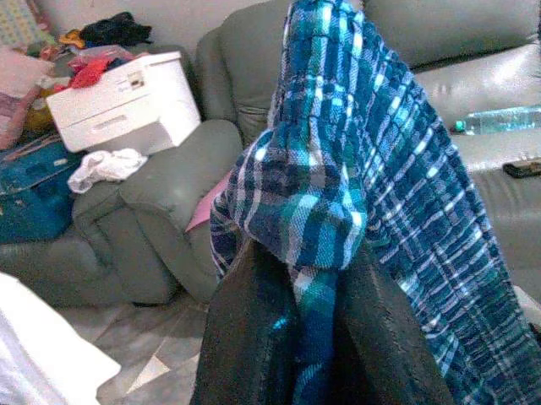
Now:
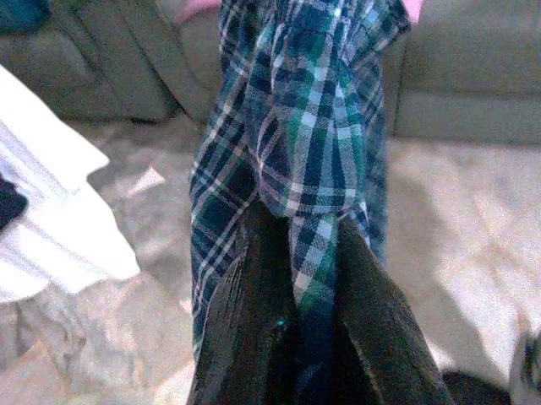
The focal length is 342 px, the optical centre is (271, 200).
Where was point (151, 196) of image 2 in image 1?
[154, 391]
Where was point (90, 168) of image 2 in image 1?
[102, 380]
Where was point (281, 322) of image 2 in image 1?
on the gripper
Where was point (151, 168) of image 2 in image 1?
[154, 357]
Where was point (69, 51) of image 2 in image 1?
[84, 253]
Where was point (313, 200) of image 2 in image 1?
moved
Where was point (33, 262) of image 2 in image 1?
out of view
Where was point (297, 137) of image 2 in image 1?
moved
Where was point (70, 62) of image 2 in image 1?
[83, 262]
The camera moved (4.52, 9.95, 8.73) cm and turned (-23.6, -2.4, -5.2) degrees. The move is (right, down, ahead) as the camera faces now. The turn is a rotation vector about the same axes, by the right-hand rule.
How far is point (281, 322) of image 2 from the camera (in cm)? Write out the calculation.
In image 1: it moves with the camera, so can't triangulate
Depth by eye ~ 5.5 cm
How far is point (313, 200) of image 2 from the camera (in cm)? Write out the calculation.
In image 1: it moved, so can't triangulate
Depth by eye ~ 6.3 cm
